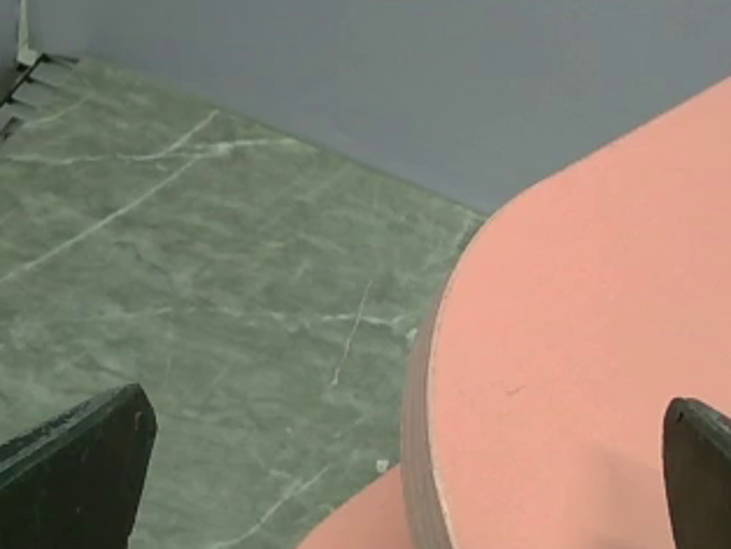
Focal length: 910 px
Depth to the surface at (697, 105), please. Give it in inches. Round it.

Around 10 in.

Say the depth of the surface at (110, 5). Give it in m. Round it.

Around 0.72 m.

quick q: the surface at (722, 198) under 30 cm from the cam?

yes

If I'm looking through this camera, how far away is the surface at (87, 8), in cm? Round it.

Maybe 72 cm.

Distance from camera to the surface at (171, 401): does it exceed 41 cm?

yes

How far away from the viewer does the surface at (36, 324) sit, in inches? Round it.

Depth: 23 in.

